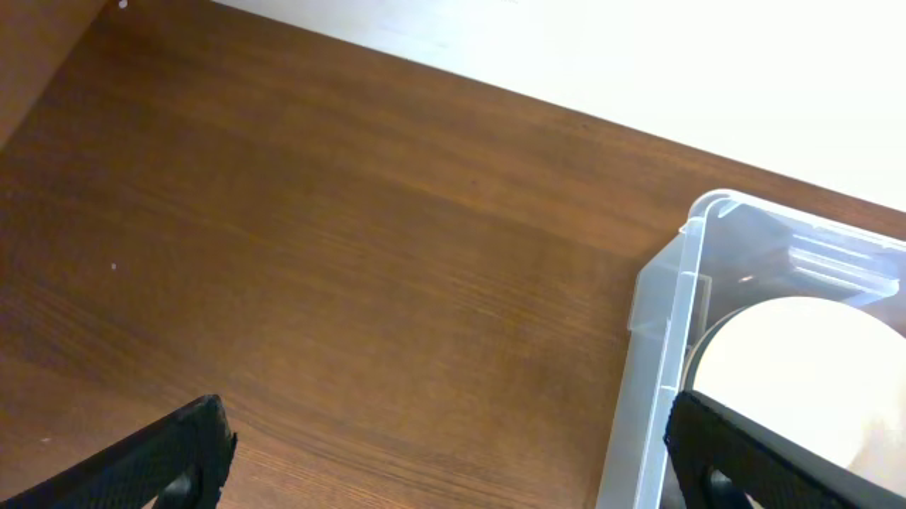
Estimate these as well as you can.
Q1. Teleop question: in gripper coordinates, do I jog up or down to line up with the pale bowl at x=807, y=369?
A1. down

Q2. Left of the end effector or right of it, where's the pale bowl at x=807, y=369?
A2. right

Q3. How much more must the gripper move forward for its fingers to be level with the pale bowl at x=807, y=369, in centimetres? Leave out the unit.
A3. 24.6

